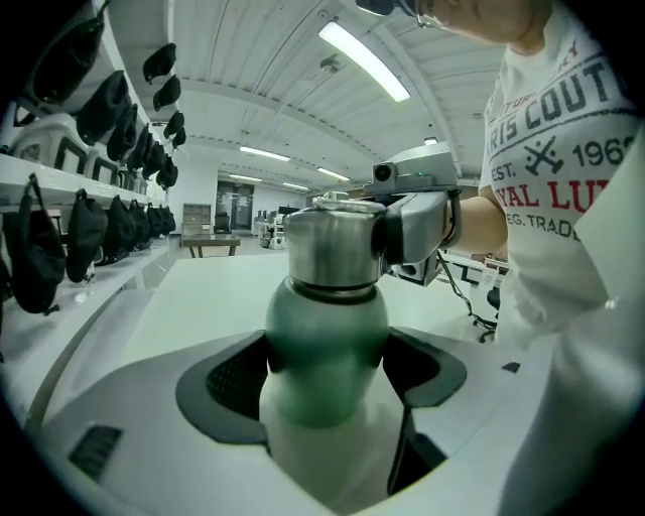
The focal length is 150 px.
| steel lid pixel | (x=333, y=246) |
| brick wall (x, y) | Brick wall not visible. |
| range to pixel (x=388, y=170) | 136 millimetres. |
